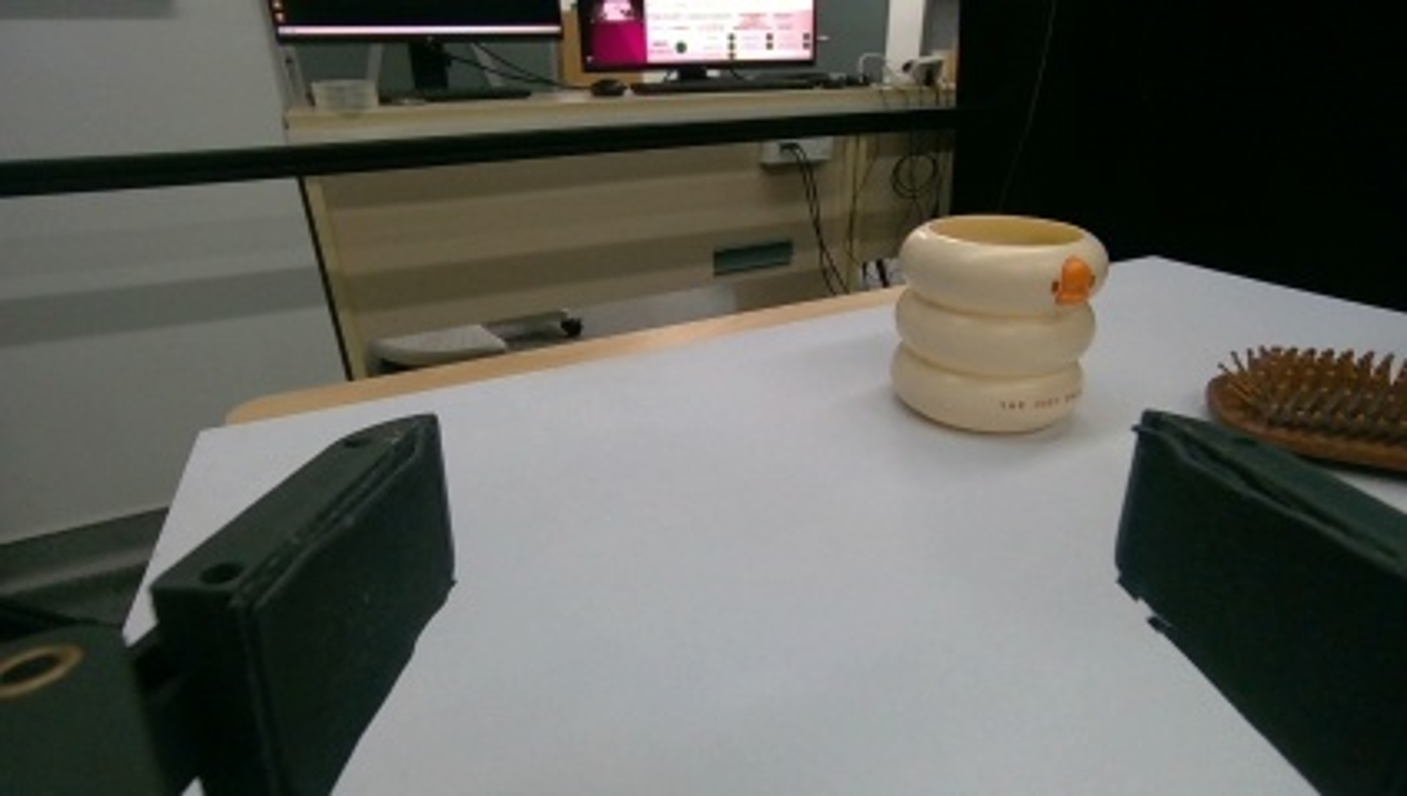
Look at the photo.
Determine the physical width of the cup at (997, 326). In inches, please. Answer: 3.8
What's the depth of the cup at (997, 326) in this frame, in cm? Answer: 35.2
